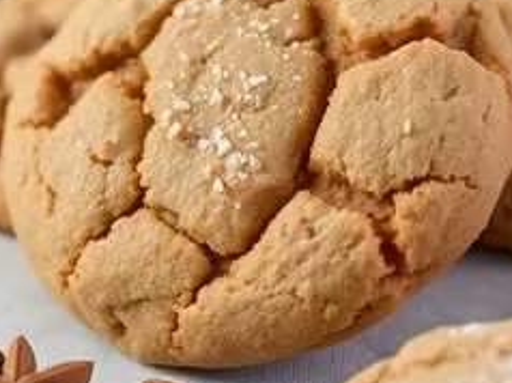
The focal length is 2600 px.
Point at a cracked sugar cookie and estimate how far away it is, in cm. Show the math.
Position in the image: (259, 134)
Edges: (26, 254), (495, 13)
Span in the image = sqrt((495 - 26)^2 + (254 - 13)^2) = 527 px
Real span: about 8.5 cm
Distance from the camera = focal length * real span / span in the image = 2600 * 8.5 / 527 = 41.9 cm
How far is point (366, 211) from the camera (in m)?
0.410
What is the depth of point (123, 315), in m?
0.422
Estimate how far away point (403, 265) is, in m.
0.410
